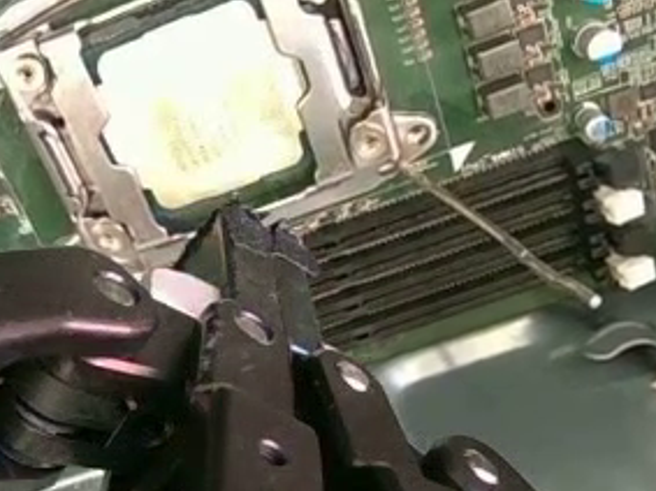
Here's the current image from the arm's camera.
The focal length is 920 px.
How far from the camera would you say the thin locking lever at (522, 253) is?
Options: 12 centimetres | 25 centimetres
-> 25 centimetres
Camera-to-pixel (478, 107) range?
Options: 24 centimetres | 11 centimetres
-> 24 centimetres
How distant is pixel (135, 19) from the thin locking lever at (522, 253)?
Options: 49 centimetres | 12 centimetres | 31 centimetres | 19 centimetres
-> 12 centimetres
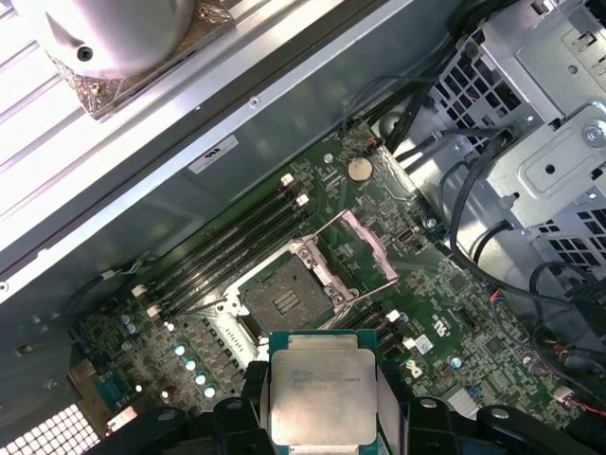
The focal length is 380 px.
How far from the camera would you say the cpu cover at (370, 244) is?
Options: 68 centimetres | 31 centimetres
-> 31 centimetres
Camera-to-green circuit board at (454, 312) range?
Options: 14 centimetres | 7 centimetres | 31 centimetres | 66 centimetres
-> 31 centimetres
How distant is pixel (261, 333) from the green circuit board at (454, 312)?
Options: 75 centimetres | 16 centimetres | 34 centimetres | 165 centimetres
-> 16 centimetres
